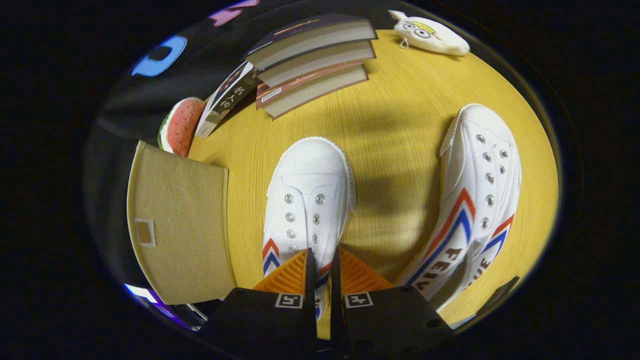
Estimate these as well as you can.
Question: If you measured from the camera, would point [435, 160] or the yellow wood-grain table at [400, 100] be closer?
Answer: Point [435, 160], it seems.

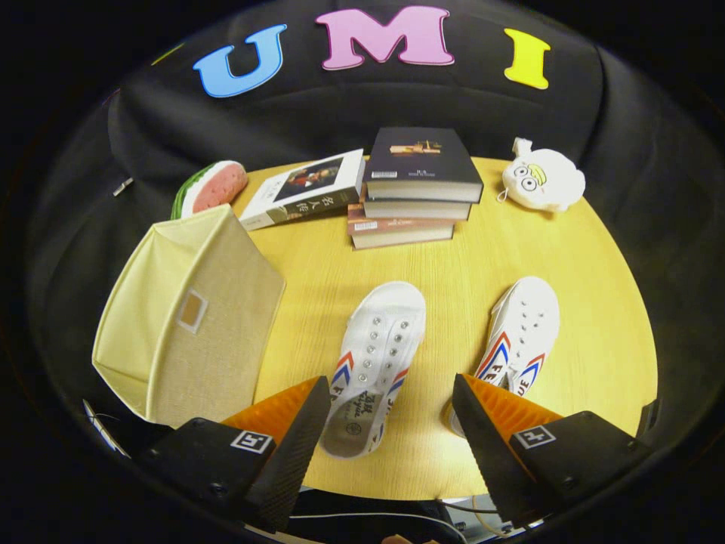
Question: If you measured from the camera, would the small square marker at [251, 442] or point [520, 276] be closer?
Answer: The small square marker at [251, 442], it seems.

